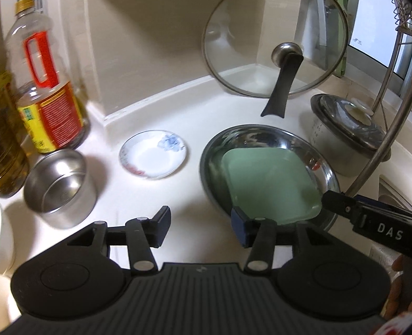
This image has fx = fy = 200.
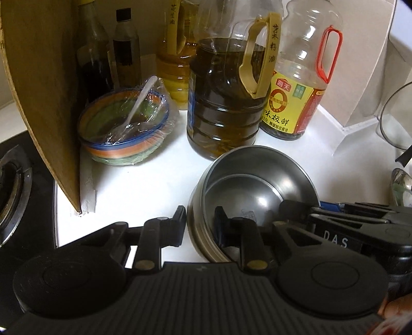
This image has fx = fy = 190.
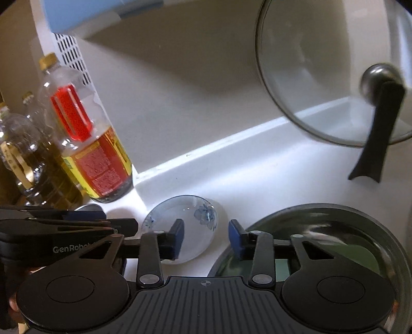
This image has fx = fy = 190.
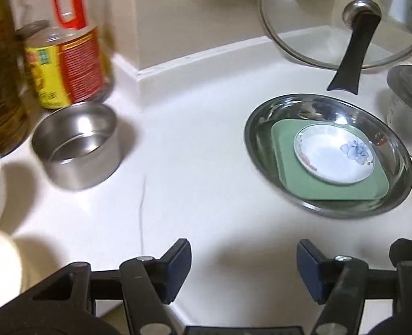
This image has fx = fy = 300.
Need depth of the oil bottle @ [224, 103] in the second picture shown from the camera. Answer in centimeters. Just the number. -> 21.1
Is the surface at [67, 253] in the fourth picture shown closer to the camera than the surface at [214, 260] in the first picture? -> No.
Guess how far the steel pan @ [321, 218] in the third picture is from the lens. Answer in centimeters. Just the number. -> 16.8
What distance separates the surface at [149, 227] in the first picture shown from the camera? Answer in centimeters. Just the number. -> 10.3
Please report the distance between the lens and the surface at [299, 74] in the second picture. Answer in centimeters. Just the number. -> 23.9
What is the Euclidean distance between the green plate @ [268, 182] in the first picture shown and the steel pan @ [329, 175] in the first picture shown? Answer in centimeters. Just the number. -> 10.1
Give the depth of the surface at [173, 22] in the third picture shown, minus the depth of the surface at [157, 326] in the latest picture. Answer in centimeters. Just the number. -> 10.4
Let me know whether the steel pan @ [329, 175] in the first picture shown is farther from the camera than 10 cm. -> Yes.
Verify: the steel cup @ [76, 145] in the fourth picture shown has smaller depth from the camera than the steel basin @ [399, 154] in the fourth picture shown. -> No.
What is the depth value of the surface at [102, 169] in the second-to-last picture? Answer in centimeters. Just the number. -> 28.9
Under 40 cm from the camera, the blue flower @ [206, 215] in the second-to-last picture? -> Yes.
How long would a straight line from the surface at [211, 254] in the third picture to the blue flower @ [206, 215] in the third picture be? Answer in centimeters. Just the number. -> 5.1
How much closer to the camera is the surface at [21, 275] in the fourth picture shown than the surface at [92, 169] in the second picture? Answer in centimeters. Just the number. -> 7.1
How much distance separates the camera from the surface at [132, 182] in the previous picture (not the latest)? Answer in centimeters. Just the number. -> 34.7
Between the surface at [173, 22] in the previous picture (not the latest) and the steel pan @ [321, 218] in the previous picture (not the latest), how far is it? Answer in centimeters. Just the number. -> 27.1
